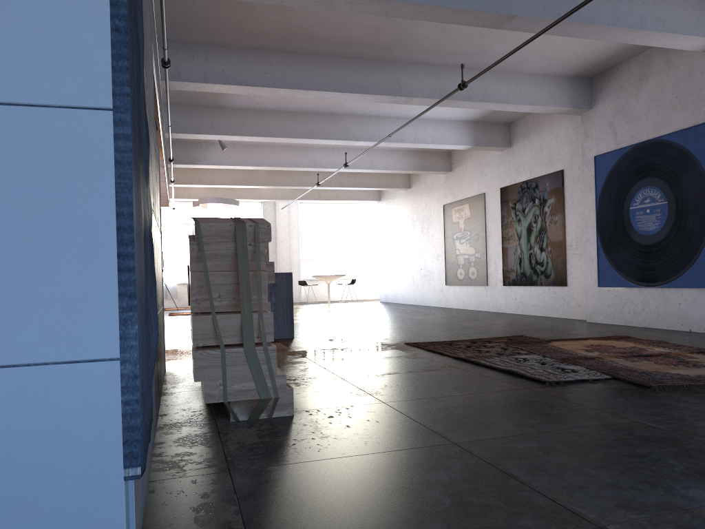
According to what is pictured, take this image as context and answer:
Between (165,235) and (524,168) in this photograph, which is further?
(165,235)

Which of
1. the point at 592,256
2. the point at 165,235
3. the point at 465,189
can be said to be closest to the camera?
the point at 592,256

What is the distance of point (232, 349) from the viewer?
348cm

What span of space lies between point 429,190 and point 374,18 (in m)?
9.61

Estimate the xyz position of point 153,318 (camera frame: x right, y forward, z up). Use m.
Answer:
(-0.85, 2.32, -0.15)

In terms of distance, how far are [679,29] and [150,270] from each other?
680 cm

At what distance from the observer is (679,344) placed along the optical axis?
6810 millimetres

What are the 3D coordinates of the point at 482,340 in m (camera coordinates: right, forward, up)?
(1.31, 7.63, -0.79)

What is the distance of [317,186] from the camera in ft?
52.3

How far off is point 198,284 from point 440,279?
1295cm

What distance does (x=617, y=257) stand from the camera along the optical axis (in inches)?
370

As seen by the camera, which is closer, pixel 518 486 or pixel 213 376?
pixel 518 486

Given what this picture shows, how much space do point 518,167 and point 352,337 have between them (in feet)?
19.1

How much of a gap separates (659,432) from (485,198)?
1103 cm

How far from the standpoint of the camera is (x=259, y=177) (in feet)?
55.2

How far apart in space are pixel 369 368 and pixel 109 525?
13.3ft

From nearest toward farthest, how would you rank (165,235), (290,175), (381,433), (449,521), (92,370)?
(92,370)
(449,521)
(381,433)
(290,175)
(165,235)

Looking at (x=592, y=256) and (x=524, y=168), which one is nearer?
(x=592, y=256)

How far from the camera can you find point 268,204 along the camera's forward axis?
885 inches

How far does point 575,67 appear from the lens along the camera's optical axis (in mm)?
9321

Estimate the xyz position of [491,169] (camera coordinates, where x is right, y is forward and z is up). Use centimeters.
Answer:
(251, 1351, 241)

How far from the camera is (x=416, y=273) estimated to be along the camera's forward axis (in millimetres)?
17933

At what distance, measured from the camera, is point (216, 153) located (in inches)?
539
